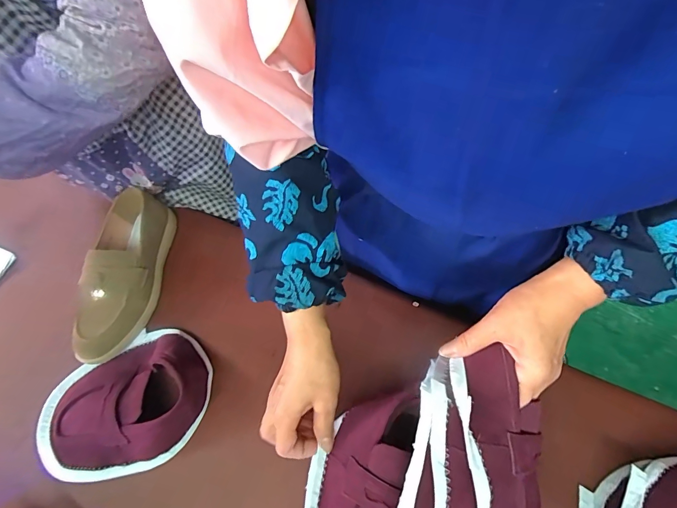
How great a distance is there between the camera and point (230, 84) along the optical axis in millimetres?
216

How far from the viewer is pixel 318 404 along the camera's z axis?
0.38 metres

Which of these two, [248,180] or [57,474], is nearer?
[248,180]

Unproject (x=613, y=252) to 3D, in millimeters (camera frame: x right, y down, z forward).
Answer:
(226, -1, 301)

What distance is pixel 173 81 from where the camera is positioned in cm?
49.4

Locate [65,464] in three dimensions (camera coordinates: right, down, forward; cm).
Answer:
(-35.3, 27.1, 47.2)

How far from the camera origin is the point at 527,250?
389 mm

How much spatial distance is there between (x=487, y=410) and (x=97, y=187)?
653mm

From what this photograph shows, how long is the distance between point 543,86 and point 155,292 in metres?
0.58

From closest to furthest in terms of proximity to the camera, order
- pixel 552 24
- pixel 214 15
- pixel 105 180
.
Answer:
pixel 552 24
pixel 214 15
pixel 105 180

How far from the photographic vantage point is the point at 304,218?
352mm

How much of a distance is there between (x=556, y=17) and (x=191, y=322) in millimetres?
568

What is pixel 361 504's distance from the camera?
1.187 feet

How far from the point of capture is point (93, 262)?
0.53 meters

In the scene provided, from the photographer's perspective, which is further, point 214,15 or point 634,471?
point 634,471

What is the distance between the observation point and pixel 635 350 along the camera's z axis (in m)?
1.26

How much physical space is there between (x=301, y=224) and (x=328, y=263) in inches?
1.97

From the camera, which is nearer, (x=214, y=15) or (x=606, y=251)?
(x=214, y=15)

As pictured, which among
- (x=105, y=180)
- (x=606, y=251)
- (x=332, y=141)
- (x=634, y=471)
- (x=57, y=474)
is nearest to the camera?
(x=332, y=141)

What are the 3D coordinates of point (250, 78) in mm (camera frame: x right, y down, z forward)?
(-48, -96, 201)

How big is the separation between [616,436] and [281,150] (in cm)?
50.1

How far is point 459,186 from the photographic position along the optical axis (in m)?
0.24

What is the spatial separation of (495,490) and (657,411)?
11.25 inches
